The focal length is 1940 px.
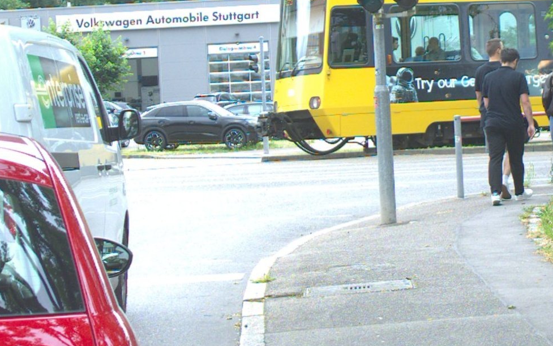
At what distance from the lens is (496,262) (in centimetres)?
1501

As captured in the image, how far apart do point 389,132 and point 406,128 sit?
13.9 inches

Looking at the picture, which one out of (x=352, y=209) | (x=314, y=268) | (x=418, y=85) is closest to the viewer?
(x=314, y=268)

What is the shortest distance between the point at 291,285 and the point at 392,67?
74.8ft

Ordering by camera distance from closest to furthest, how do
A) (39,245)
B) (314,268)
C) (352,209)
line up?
(39,245), (314,268), (352,209)

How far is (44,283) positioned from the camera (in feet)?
15.1

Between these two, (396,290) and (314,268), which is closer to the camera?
(396,290)

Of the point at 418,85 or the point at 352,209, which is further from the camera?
the point at 418,85

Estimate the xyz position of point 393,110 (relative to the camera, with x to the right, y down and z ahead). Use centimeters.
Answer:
(222, -118, 3675)

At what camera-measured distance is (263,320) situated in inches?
495

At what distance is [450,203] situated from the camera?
76.5ft

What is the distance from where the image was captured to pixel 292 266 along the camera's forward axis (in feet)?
52.6

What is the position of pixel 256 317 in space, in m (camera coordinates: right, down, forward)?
(-0.14, 1.00, 13.50)

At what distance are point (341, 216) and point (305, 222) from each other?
0.86m

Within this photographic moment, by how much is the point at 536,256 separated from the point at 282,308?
2.74 meters

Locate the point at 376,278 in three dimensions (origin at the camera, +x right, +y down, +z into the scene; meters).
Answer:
(0.74, 0.77, 14.29)

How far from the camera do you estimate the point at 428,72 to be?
37171 millimetres

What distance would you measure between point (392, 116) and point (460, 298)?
2393 centimetres

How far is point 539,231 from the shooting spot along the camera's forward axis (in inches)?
682

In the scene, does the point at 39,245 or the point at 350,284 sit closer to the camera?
the point at 39,245

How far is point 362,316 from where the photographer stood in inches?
486

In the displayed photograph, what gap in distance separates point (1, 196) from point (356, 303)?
852 cm

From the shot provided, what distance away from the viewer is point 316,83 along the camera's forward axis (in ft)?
120
